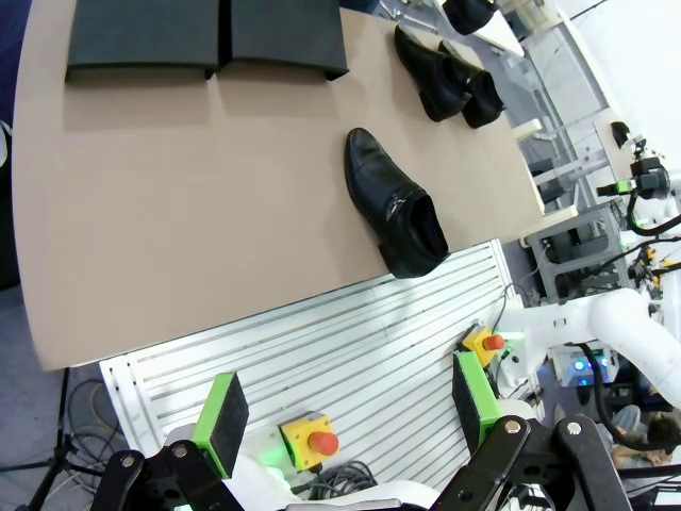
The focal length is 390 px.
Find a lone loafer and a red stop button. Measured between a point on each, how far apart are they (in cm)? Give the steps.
Lone loafer: pixel (396, 202), depth ≈ 58.4 cm
Red stop button: pixel (319, 442), depth ≈ 55.3 cm
Difference across the image ≈ 38.8 cm
Depth difference = 58.4 - 55.3 = 3.1 cm
Distance = sqrt(difference across the image^2 + depth difference^2) = sqrt(38.8^2 + 3.1^2) = 38.9 cm
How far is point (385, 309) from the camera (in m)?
0.799
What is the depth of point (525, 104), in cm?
324.6
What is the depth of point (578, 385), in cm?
257.4
